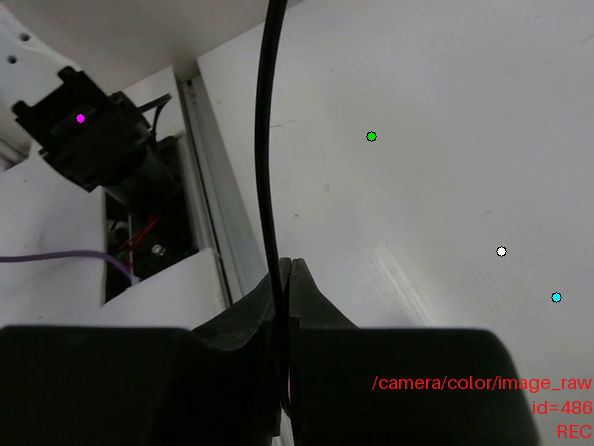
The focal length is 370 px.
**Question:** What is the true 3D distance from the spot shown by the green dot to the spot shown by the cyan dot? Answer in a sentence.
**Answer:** The straight-line distance between the spot shown by the green dot and the spot shown by the cyan dot is 217mm.

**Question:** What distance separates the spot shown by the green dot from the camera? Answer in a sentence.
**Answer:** As far as I can tell, the spot shown by the green dot is 374mm from the camera.

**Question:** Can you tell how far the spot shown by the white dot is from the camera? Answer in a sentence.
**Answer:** The spot shown by the white dot sits 267mm from the camera.

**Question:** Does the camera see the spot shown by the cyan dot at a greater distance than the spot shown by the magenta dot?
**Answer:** no

